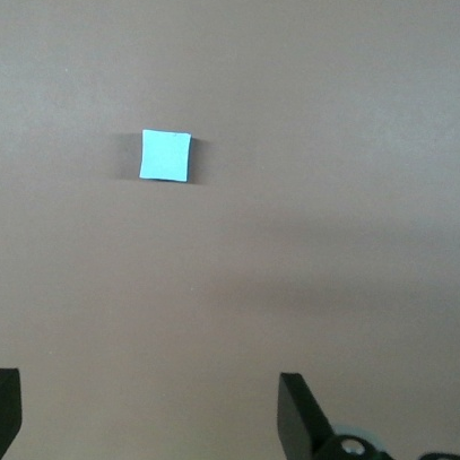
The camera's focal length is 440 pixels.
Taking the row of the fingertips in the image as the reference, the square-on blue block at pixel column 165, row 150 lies above it.
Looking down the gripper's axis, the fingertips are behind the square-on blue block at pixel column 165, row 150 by 0.398 m.
